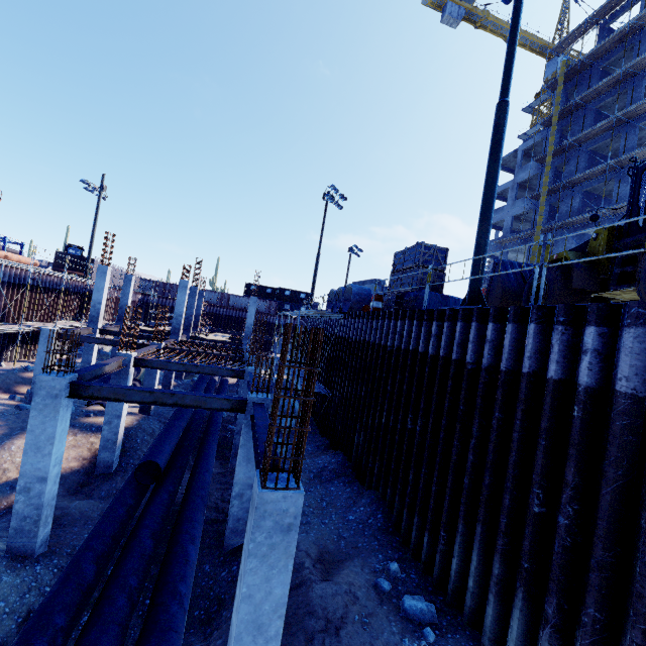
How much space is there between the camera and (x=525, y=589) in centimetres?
515

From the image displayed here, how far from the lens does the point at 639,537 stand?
3938 mm

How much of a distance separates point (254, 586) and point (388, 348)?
315 inches

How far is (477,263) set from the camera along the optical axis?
853cm

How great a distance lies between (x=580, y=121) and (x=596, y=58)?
5449 mm

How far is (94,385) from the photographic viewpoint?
26.8ft

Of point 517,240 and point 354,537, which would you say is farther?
point 517,240

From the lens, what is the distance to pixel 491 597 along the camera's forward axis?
5699 mm

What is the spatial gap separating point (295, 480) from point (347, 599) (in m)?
4.07

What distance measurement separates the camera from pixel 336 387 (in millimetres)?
15820

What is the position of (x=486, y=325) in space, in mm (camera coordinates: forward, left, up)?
(7051, -3558, -55)

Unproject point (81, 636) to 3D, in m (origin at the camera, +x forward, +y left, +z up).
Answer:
(4.80, 3.59, -4.65)

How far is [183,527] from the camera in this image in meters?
7.39

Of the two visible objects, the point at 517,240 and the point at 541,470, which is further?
the point at 517,240

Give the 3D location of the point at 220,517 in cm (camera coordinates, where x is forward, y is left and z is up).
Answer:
(1036, 329, -623)

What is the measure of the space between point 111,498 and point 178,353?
810 centimetres

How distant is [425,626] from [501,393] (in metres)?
4.63

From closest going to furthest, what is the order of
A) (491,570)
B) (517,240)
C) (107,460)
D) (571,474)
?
1. (571,474)
2. (491,570)
3. (107,460)
4. (517,240)

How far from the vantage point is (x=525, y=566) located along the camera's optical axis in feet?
17.0

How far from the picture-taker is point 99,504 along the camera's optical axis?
10.8 m

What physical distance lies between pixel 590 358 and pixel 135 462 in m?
15.7

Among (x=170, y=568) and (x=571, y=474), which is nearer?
(x=571, y=474)

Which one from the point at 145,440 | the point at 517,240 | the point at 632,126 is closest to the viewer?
the point at 145,440
